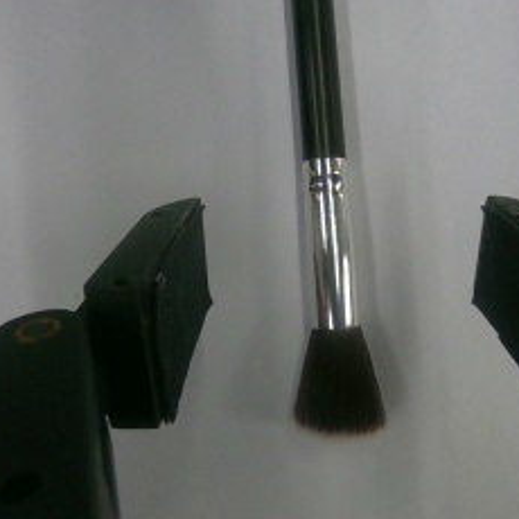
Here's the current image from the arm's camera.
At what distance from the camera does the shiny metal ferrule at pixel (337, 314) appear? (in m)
I'd say 0.135 m.

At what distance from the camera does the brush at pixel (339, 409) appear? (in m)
I'd say 0.128 m.

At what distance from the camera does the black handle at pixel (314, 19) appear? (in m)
I'd say 0.133 m.

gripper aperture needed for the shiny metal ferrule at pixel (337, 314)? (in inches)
Just about 0.4 in.

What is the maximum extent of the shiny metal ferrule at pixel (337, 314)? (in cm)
About 4.7 cm.

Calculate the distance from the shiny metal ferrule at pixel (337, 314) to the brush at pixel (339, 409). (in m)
It's about 0.025 m.

